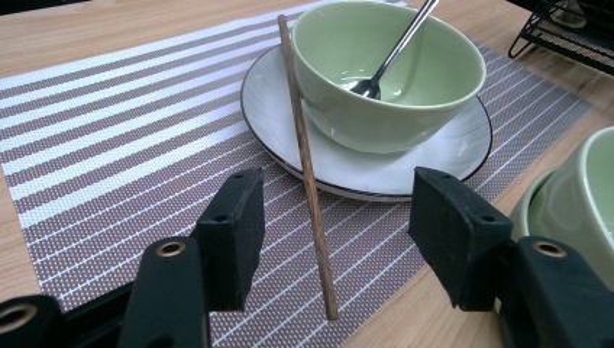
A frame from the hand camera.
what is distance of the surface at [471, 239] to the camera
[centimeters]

The camera is 7.1 centimeters from the surface at [471, 239].

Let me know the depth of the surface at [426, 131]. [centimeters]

The depth is 18.2 centimeters.

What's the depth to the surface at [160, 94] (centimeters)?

25.3 centimeters.

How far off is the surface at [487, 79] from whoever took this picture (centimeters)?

Its depth is about 32.0 centimeters.

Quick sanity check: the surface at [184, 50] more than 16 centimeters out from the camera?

Yes.

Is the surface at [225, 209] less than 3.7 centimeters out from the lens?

No.

